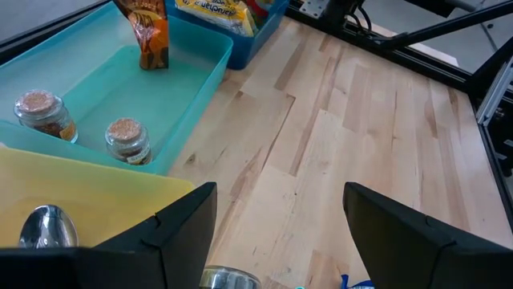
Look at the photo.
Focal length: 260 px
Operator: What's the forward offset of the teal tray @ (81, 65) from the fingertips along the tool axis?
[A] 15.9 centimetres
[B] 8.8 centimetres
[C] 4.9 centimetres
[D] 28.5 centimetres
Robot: D
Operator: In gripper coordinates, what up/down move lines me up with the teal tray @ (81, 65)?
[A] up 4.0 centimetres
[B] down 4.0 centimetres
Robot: A
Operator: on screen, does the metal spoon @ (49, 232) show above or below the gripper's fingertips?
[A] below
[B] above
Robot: A
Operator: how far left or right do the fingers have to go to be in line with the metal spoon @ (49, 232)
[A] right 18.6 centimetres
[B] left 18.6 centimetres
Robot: B
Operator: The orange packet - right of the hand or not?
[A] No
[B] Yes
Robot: A
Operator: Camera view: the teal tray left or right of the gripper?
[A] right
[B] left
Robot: B
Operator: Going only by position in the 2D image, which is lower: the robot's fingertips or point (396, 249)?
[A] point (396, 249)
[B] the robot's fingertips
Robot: A
